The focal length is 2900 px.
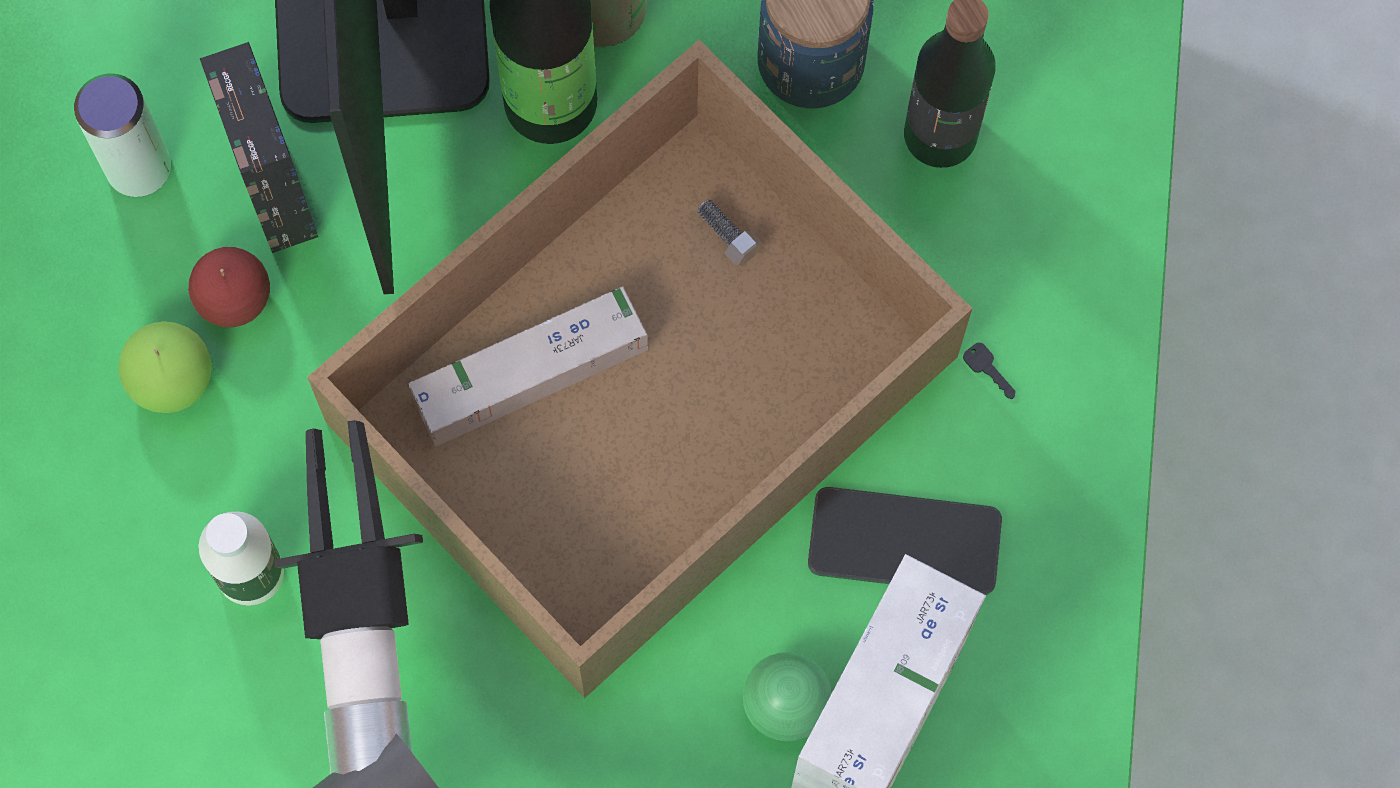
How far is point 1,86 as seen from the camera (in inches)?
92.56

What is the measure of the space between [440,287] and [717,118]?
10.90 inches

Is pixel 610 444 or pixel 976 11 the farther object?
pixel 610 444

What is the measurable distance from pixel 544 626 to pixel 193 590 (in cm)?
30.6

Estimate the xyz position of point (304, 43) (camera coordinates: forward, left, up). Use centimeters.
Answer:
(235.3, 32.1, 28.5)

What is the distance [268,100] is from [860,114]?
0.490 m

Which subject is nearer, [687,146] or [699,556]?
[699,556]

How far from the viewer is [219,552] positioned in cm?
211.4

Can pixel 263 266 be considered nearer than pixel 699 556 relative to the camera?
No

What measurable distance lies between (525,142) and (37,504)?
1.578 ft

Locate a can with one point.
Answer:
(122, 134)

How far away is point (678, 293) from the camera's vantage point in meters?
2.300

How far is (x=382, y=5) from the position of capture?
236.4 centimetres

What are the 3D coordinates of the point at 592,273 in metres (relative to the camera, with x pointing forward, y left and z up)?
(2.305, 0.086, 0.096)

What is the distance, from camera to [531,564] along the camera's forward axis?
87.98 inches

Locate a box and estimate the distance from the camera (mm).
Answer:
(259,146), 2149 mm

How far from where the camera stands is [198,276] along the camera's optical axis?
2249mm

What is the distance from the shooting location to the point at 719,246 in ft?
7.585

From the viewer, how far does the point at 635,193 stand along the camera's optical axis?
2.325 m
